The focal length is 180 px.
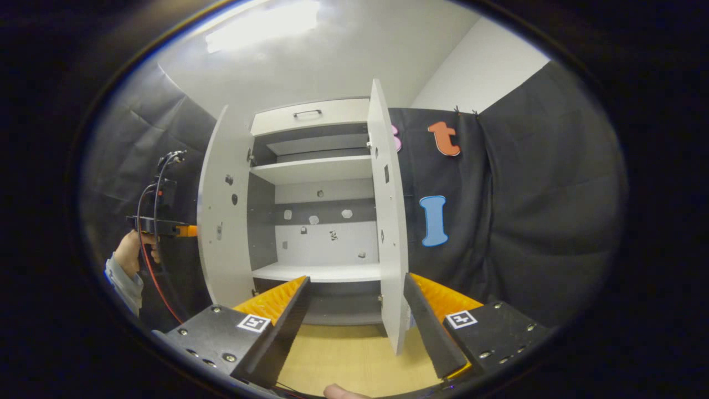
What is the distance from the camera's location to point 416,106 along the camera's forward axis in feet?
6.853

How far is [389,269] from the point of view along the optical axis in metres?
0.384

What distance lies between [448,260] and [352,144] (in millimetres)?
893

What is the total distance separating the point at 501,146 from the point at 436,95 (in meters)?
1.312

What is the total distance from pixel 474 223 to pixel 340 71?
2212mm

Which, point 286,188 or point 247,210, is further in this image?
point 286,188

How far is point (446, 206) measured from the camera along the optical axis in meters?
0.913

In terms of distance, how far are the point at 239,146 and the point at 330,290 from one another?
0.846 meters

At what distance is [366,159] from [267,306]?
597 millimetres

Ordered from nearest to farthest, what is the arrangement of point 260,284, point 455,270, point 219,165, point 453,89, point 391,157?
point 391,157 < point 219,165 < point 260,284 < point 455,270 < point 453,89

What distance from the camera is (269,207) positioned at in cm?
80.8

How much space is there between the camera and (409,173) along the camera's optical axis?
0.961 metres

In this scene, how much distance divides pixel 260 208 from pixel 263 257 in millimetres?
259

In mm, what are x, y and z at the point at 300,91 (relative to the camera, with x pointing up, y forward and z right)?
(1656, 1783, -717)

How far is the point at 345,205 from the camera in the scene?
0.873m

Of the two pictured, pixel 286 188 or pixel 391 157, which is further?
pixel 286 188

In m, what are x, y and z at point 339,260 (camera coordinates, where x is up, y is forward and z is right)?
(-0.319, 0.837, -0.079)

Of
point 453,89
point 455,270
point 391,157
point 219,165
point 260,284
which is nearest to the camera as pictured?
point 391,157

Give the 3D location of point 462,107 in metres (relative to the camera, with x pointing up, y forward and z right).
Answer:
(0.976, 1.144, 0.951)

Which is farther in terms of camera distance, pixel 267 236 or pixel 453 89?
pixel 453 89

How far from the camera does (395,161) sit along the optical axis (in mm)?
318

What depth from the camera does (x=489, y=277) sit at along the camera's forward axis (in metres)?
0.785

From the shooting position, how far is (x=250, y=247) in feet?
1.986
